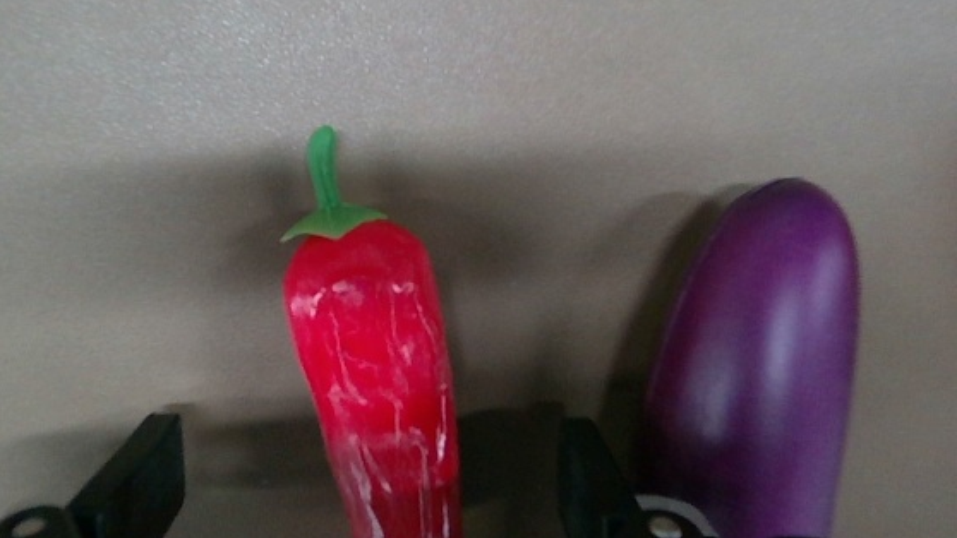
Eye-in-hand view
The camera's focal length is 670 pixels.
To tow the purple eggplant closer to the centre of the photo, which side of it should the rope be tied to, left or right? left
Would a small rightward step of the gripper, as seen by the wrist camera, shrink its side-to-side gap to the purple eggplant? yes
